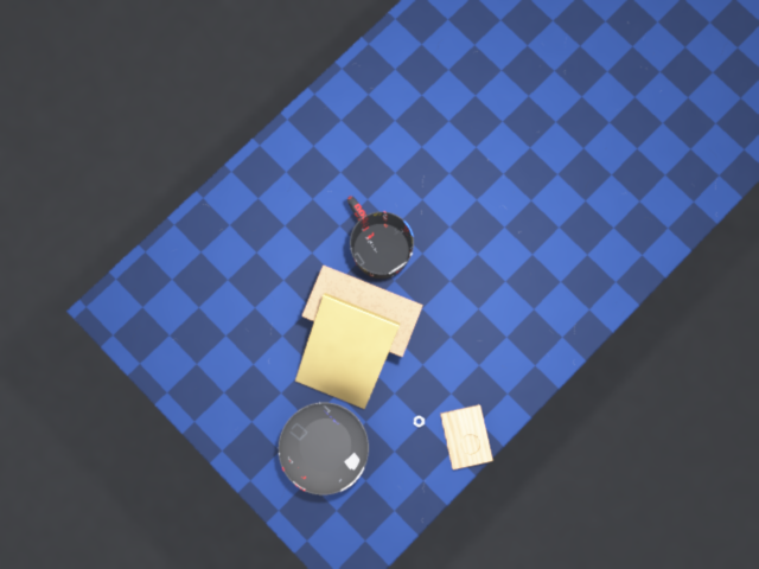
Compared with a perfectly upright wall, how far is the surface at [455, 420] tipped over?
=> 90°
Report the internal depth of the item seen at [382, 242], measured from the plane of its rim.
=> 6 centimeters
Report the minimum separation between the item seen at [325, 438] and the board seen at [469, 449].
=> 10 centimeters
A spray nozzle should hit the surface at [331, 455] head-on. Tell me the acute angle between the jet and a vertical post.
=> 0°
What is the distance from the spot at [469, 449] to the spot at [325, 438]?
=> 19 centimeters
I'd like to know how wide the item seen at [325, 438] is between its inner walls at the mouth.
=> 11 centimeters
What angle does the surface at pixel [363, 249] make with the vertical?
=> 90°
